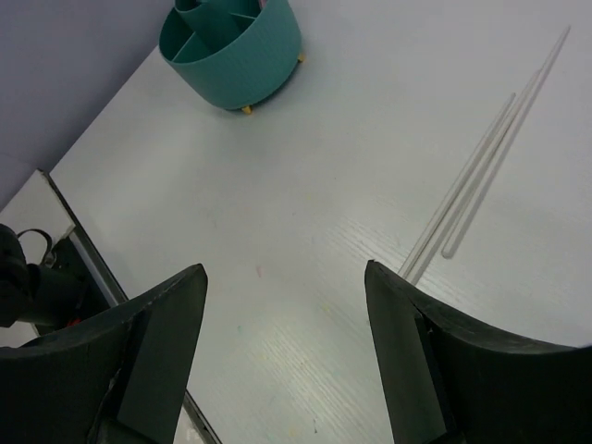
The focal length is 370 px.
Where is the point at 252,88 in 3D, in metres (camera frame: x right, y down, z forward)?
(-0.049, -0.146, 0.392)

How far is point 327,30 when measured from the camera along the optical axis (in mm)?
437

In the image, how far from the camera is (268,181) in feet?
1.263

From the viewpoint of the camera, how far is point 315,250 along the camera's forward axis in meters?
0.333

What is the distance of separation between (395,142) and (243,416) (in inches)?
10.84

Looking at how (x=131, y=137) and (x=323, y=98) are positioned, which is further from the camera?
(x=131, y=137)

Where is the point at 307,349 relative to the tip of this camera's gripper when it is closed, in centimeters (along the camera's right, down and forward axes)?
(1.3, 8.4, 15.3)

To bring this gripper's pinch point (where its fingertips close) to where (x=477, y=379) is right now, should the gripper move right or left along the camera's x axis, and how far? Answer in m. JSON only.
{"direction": "right", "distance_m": 0.033}

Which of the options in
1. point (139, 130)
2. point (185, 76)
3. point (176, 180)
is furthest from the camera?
point (139, 130)

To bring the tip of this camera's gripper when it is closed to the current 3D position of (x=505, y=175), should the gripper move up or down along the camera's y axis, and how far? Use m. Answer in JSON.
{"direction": "up", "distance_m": 0.059}

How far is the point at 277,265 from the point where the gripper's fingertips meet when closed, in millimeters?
195

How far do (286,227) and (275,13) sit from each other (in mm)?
210

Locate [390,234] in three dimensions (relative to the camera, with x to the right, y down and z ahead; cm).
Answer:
(7.8, 0.8, 30.9)

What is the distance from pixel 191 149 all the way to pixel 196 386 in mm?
274

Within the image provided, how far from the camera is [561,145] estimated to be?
0.918 ft

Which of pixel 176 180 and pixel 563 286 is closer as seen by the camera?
pixel 563 286

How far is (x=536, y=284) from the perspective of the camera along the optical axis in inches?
9.93

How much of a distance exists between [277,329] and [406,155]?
0.194m

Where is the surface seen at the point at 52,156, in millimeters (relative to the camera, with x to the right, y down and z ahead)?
(-416, -115, 613)

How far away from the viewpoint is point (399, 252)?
0.300 meters

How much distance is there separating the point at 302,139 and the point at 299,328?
0.195 metres

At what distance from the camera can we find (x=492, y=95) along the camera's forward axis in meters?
0.319

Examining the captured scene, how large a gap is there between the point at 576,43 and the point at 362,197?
22.1 cm

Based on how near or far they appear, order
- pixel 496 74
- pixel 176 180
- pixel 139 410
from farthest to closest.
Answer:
1. pixel 176 180
2. pixel 496 74
3. pixel 139 410

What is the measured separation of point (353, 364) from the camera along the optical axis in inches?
11.11

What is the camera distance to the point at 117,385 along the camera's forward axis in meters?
0.077

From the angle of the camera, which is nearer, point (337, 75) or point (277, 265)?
point (277, 265)
